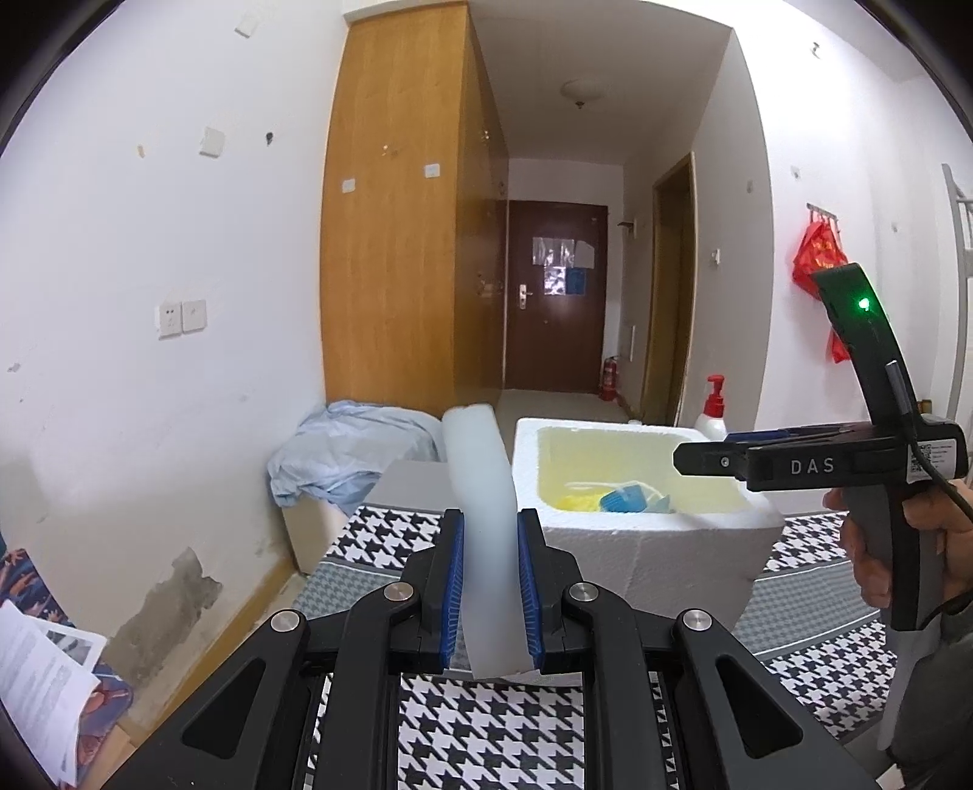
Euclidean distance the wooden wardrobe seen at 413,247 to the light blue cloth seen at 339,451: 82.0 cm
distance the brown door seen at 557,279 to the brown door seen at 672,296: 143.7 cm
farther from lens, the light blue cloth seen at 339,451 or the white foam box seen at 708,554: the light blue cloth
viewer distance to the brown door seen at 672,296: 251.0 cm
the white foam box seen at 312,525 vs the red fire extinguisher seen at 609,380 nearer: the white foam box
